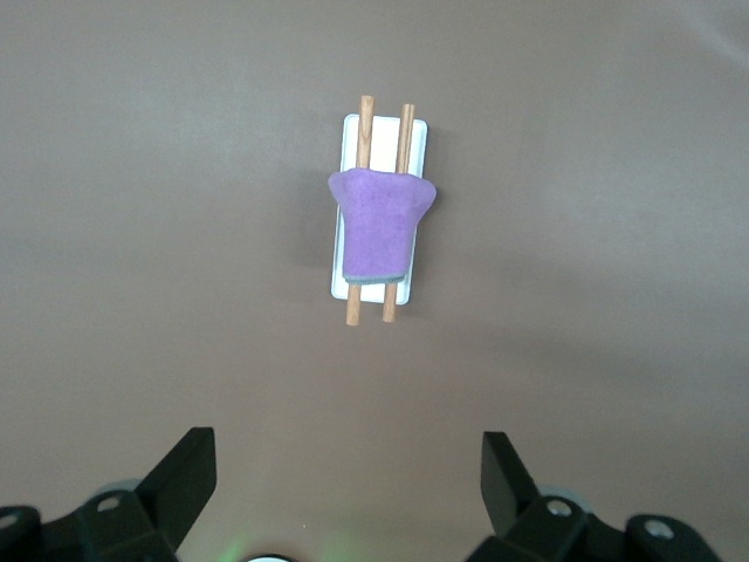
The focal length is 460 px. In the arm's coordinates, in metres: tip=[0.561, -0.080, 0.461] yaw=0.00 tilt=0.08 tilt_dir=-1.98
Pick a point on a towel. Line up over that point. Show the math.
Towel: at (383, 205)
Spot straight below the gripper: (380, 278)
Error right in the image ≈ 0.007 m
Error up in the image ≈ 0.095 m
Image right, in the arm's axes = (cos(yaw), sin(yaw)) = (cos(0.00), sin(0.00)) = (1.000, 0.000)
Image up, in the arm's axes = (-sin(yaw), cos(yaw)) = (0.000, 1.000)
Move = error right × image right + error up × image up = 0.007 × (1.000, 0.000) + 0.095 × (0.000, 1.000) = (0.007, 0.095) m
Target = tip + move = (0.561, -0.080) + (0.007, 0.095) = (0.568, 0.015) m
Distance to move = √(0.007² + 0.095²) = 0.095 m
Lined up to begin with (within 0.02 m)? 0.095 ≥ 0.02, so no
